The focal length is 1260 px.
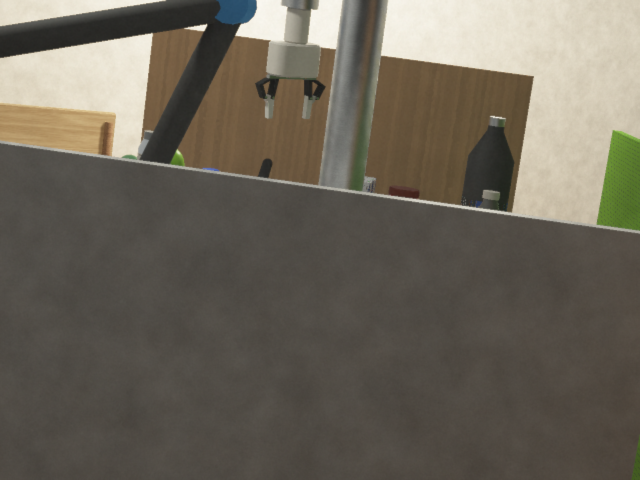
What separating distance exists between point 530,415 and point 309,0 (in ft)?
3.64

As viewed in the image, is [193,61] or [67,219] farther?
[193,61]

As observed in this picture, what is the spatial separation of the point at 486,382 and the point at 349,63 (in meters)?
0.69

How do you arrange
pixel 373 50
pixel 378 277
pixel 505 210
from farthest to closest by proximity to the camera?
1. pixel 505 210
2. pixel 373 50
3. pixel 378 277

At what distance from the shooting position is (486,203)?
2.26 meters

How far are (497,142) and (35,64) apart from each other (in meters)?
2.66

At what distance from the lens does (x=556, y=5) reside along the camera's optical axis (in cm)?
568.6

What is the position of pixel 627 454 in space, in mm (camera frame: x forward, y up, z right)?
(1273, -216, 310)

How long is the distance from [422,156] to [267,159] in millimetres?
358

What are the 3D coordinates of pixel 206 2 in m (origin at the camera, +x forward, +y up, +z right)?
(1.883, 0.354, -0.169)

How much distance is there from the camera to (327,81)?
109.18 inches

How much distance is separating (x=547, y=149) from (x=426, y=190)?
3.16 metres

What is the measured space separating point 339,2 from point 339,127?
3.40 meters

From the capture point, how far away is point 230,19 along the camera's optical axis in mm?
1888

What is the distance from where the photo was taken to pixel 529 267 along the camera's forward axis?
1.25m

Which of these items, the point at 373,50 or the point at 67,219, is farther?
the point at 373,50

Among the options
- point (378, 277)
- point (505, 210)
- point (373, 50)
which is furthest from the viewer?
point (505, 210)

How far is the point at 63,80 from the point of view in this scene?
465.1 cm

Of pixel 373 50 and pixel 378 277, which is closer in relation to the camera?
pixel 378 277

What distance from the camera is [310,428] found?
129.1 cm

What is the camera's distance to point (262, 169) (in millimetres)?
2600

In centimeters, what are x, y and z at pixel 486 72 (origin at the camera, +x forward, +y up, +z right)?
(274.7, 36.4, 36.2)

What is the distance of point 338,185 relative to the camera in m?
1.85
